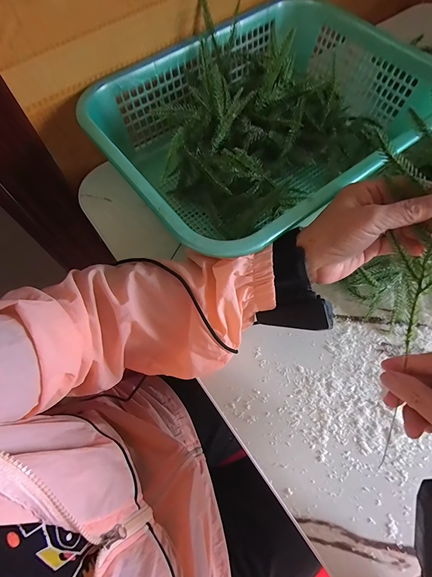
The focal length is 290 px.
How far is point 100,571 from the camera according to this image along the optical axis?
0.633 feet

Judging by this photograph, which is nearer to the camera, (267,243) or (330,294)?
(267,243)

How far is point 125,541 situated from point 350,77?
620 mm

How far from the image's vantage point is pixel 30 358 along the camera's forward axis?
0.718ft

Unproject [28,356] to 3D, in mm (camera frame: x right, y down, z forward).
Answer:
(-145, 53, 218)

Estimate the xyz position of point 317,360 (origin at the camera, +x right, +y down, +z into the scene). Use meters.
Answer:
(0.112, 0.080, 0.317)

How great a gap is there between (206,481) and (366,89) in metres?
0.626

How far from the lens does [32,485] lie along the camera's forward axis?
17.6cm

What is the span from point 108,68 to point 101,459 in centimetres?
43.9

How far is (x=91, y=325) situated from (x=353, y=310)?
288 mm

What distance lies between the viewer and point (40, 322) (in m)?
0.232

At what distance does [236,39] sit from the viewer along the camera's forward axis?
432 mm

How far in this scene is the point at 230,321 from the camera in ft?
0.906

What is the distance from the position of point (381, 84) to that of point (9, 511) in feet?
1.971

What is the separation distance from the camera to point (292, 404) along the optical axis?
0.974 feet

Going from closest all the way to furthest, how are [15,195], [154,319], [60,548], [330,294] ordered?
[60,548], [154,319], [330,294], [15,195]

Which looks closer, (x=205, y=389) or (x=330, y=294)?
(x=205, y=389)

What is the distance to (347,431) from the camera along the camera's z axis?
285mm

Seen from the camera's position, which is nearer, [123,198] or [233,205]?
[233,205]

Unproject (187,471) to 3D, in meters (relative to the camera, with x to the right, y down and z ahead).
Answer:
(-0.037, 0.231, 0.348)

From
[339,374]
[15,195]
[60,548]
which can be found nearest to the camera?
[60,548]

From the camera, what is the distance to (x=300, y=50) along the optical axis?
48.3 cm

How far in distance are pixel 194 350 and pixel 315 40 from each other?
0.512m
